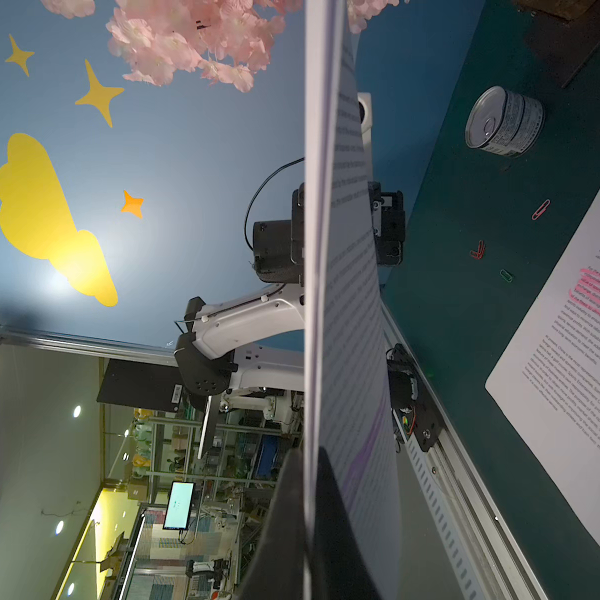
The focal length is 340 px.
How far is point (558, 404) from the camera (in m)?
0.361
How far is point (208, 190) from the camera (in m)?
0.765
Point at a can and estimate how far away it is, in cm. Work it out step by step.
Position in the image: (504, 123)
Opposite edges: (470, 112), (537, 135)
Apparent span = sqrt((537 - 470)**2 + (135 - 112)**2) = 71 px
Actual span ~ 9.3 cm
Depth = focal length * actual span / apparent span = 340 * 9.3 / 71 = 44.5 cm
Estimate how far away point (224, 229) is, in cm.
80.5
